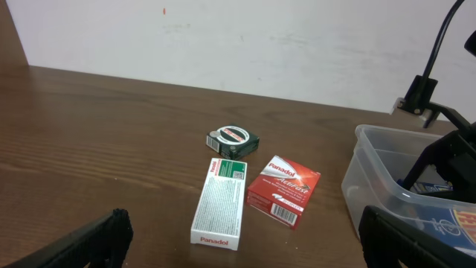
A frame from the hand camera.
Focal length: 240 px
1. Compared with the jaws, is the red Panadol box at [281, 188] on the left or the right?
Right
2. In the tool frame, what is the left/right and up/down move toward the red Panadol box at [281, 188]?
Right 2.0 inches; down 4.7 inches
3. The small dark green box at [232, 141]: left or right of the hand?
Left
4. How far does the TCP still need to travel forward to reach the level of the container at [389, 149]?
About 8.6 inches
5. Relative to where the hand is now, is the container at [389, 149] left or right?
Right
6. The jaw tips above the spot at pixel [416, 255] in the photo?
Yes
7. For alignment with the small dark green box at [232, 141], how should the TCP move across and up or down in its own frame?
Left 0.5 inches; down 4.1 inches
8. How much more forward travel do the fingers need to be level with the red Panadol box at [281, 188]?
About 6.7 inches
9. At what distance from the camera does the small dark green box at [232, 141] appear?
About 15.0 inches
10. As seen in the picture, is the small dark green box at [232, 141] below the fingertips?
No
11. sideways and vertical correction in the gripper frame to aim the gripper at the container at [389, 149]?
Right 8.1 inches; down 3.6 inches
